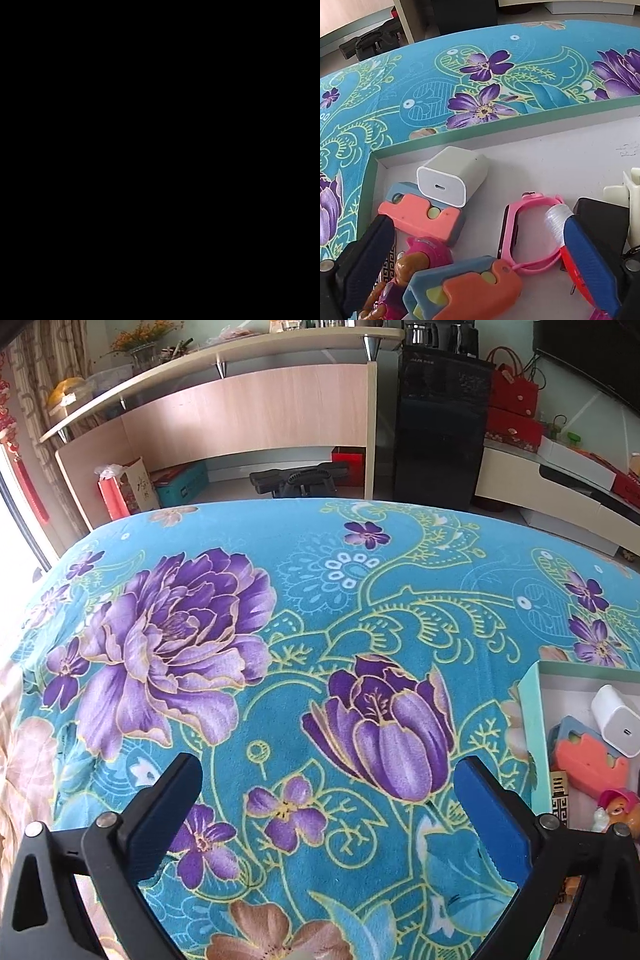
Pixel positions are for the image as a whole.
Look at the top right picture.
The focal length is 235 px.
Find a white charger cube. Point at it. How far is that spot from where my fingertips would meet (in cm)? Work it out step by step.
Where the fingertips would meet: pixel (479, 218), depth ≈ 12.9 cm
White charger cube: pixel (452, 176), depth ≈ 16.2 cm
Ahead = object depth − fingertip depth = 16.2 − 12.9 = 3.3 cm
Right of the fingertips ≈ -1.9 cm
Down from the fingertips ≈ -2.1 cm
Total distance = √(ahead² + right² + down²) = √(3.3² + (-1.9)² + (-2.1)²) = 4.3 cm
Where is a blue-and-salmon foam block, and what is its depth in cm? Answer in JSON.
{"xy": [421, 215], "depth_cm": 17.4}
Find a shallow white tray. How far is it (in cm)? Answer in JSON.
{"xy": [555, 127], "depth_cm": 21.2}
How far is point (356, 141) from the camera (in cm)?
25.9
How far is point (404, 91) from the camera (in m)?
0.285
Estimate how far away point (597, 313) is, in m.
0.120
